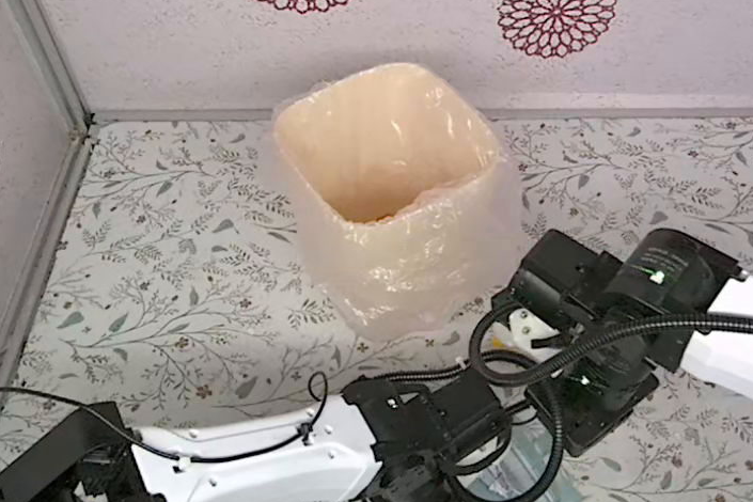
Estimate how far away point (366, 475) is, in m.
0.565
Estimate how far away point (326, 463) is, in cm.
54.5
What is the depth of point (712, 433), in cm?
91.9
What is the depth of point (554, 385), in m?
0.654
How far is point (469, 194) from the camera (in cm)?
80.7
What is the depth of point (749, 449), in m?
0.910
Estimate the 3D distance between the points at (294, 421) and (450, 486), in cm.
21.8
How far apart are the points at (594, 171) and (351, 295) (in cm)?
48.6
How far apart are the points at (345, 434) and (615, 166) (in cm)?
73.5
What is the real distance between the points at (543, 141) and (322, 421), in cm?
73.9
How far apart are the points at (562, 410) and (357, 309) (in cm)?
27.9
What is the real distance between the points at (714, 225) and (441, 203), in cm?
50.2
